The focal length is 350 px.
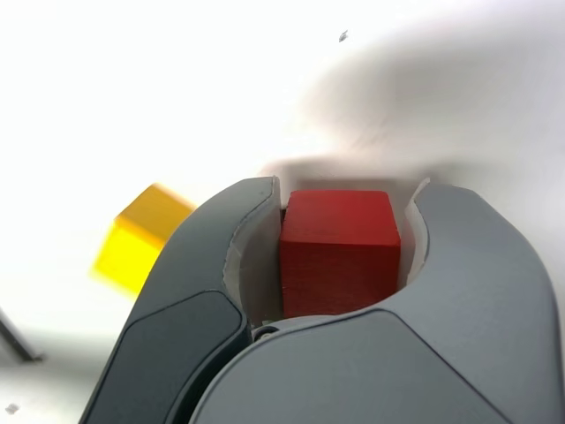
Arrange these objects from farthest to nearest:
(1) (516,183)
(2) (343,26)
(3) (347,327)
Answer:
(1) (516,183), (2) (343,26), (3) (347,327)

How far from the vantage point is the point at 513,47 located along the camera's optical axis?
0.450 feet

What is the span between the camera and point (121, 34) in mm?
155

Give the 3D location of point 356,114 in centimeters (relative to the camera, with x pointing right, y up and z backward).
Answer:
(3.5, 4.5, -15.8)

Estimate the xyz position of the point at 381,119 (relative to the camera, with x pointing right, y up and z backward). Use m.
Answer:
(0.047, 0.043, -0.158)

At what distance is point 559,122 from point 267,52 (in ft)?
0.43

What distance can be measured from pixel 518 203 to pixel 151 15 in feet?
0.63

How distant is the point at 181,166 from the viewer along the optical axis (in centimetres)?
18.3

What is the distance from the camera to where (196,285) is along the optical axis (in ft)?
0.25

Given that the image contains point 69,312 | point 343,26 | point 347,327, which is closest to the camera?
point 347,327

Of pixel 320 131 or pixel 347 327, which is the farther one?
pixel 320 131

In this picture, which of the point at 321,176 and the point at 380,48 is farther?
the point at 321,176

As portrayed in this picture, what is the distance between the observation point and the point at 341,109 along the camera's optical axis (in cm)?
15.8

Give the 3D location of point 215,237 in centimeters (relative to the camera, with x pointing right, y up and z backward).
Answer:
(-1.7, -0.7, -9.1)

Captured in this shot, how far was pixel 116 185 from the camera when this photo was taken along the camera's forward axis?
194 millimetres

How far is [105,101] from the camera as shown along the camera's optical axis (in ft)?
0.56

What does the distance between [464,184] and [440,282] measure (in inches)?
4.63

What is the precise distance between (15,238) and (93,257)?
0.05 metres

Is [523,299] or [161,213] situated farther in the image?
[161,213]

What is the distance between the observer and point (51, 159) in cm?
19.2

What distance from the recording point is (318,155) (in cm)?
17.0

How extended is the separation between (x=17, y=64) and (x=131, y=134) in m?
0.06

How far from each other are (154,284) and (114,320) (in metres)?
0.20
